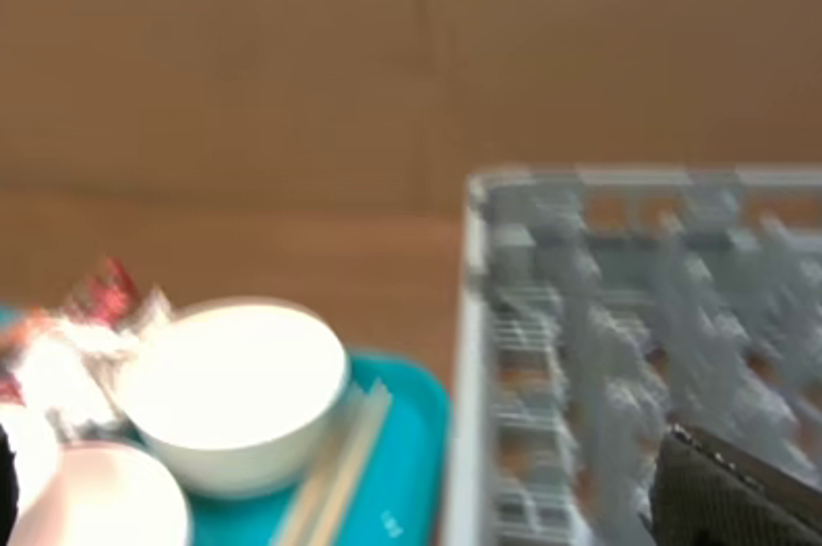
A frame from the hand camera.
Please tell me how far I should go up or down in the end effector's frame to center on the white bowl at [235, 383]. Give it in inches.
6.5 in down.
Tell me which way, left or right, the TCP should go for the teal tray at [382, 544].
Right.
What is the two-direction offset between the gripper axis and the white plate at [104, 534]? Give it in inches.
4.0 in left, then 7.2 in down.
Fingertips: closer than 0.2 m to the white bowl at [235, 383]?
No.
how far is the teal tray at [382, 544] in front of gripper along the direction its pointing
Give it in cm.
About 14.1 cm.
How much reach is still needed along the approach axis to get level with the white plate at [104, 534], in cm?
About 13.8 cm.
